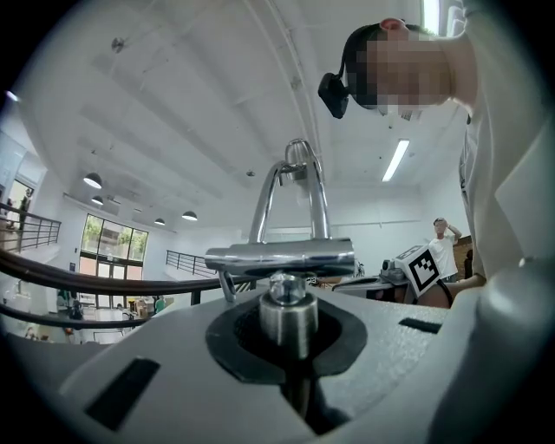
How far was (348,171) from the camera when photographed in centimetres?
336.7

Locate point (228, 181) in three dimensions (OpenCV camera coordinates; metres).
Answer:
(-1.802, -1.407, 4.443)

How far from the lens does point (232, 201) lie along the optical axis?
517.2 centimetres

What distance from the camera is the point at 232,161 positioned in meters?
3.592

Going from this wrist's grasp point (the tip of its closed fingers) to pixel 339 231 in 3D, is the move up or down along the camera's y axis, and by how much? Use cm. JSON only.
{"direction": "down", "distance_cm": 25.0}

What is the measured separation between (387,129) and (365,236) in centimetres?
267.6

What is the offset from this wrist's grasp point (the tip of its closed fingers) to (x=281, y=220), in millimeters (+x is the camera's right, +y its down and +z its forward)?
(85, -52, 4177)

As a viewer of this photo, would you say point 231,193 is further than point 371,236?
Yes

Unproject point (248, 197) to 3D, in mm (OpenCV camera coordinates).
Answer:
(-1170, -910, 4966)

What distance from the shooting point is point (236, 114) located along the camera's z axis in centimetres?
215.2

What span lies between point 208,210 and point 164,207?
8.879 ft

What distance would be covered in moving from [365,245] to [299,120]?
11.231 ft

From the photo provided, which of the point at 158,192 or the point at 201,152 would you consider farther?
the point at 158,192

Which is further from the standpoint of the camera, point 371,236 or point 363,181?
point 363,181

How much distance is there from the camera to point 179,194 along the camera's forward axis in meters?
4.864

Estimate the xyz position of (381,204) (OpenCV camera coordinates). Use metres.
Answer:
(3.018, -0.484, 3.268)

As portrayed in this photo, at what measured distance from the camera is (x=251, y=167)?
3829 mm

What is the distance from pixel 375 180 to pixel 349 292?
4.557 metres

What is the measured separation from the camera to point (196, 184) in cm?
429.3

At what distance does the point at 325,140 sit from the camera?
2.407 m

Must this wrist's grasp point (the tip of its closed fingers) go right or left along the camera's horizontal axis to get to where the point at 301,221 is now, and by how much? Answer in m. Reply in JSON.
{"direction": "right", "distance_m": 0.706}

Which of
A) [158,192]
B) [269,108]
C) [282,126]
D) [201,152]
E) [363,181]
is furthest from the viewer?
[158,192]

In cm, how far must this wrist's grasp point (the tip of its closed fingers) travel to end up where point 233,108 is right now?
309.3

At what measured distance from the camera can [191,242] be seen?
5.665 m

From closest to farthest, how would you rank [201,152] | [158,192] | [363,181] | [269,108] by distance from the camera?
[269,108] → [201,152] → [363,181] → [158,192]

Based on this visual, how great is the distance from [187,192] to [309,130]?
16.962 ft

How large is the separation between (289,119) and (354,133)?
136.6 cm
